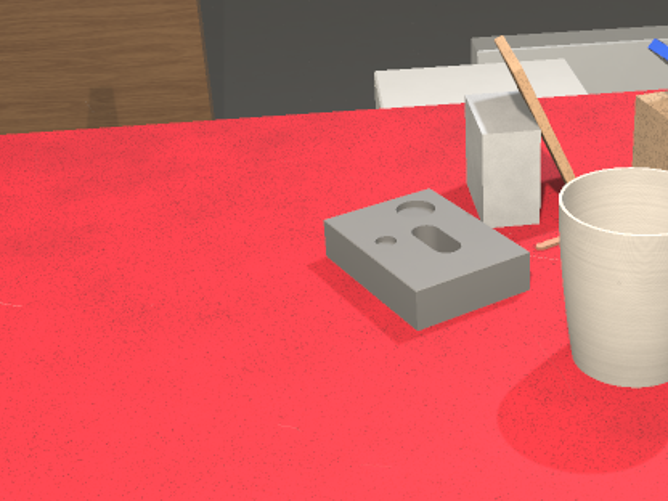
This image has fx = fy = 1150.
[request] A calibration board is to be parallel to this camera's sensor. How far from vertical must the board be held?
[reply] 28 degrees
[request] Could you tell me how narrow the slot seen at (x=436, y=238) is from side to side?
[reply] 1.7 centimetres
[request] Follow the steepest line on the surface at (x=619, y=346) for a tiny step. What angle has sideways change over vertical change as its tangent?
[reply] 7 degrees
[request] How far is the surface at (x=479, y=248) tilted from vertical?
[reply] 90 degrees
